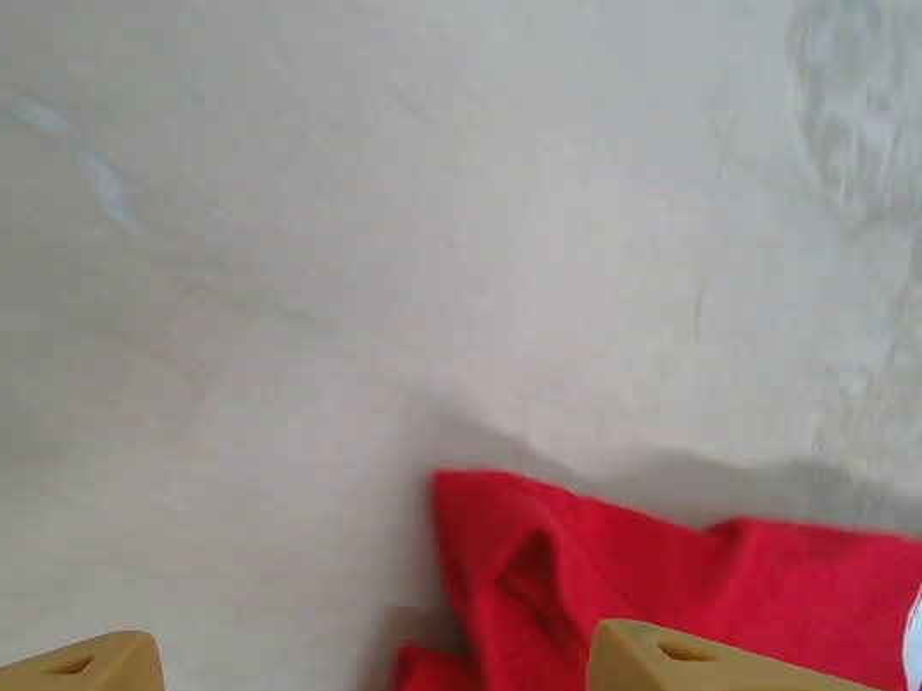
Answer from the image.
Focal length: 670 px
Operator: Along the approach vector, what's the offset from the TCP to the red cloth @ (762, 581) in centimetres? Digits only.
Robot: 7.7
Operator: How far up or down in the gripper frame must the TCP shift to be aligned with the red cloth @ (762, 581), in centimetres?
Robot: 5.3 down
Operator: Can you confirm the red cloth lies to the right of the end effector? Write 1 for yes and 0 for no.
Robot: 1
